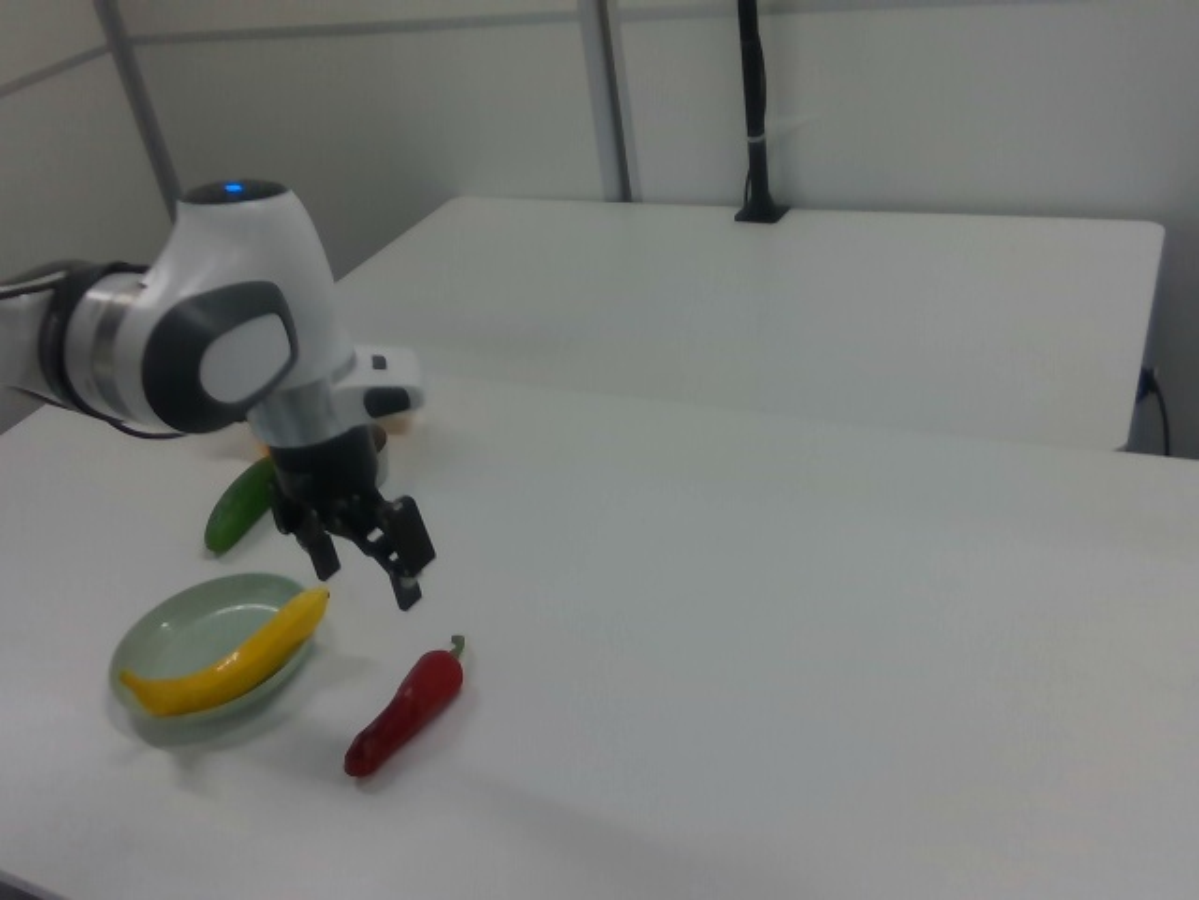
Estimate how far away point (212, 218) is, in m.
0.717
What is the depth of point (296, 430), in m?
0.801
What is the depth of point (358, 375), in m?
0.807
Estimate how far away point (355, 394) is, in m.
0.806
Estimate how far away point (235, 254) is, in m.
0.718
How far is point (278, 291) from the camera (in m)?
0.739
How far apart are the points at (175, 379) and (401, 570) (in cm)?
26.2
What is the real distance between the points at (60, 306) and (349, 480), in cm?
22.9
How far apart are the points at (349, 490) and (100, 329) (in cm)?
21.9
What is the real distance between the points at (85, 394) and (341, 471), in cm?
18.6
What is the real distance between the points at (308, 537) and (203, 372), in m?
0.254
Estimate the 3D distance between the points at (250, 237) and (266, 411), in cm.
13.0
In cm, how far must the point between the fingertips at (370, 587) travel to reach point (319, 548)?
5.4
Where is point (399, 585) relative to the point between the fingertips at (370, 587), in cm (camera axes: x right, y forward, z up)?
3.3, -4.4, 0.7
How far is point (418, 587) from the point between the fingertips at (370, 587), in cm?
5.8
